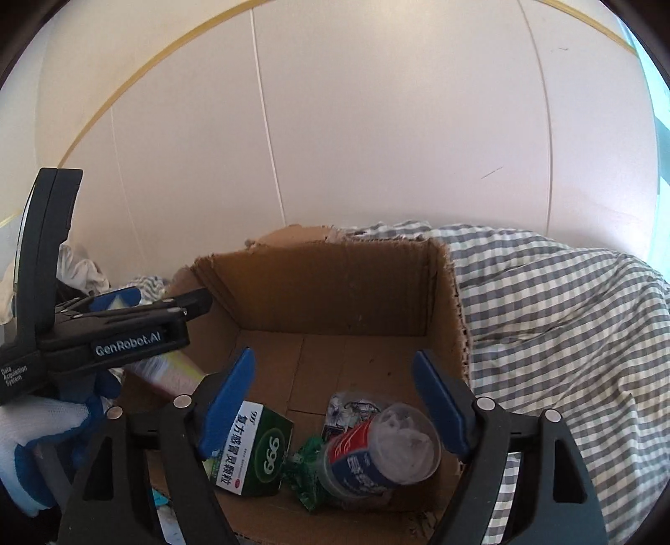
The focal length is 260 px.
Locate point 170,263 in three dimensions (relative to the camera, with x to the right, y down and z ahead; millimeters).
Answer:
(-357, -37, 479)

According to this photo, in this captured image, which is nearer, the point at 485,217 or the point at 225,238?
the point at 485,217

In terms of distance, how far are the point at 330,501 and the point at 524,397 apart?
0.215 metres

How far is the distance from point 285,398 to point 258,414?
0.282 ft

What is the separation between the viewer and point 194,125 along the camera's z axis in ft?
1.043

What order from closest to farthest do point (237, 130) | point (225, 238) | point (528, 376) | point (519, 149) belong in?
point (528, 376)
point (519, 149)
point (237, 130)
point (225, 238)

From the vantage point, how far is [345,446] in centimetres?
15.8

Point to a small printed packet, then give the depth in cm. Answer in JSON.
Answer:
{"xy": [344, 409], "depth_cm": 24.5}

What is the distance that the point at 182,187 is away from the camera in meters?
0.379

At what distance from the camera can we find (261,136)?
0.314 m

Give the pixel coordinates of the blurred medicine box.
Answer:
[168,373]

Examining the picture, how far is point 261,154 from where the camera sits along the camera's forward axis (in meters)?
0.328

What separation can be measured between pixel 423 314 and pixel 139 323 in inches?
9.79

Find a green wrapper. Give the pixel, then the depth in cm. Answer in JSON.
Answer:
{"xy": [308, 465], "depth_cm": 18.7}

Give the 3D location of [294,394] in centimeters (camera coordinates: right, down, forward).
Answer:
(-4.8, 13.4, 28.2)

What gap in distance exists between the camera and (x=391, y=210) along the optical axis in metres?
0.333

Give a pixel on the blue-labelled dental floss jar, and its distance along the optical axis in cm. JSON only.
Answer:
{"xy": [381, 449], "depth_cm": 14.0}

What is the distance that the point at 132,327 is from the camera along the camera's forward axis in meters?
0.094

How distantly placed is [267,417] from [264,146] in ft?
1.104

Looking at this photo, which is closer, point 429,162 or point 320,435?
point 320,435

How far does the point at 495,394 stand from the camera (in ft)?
0.707
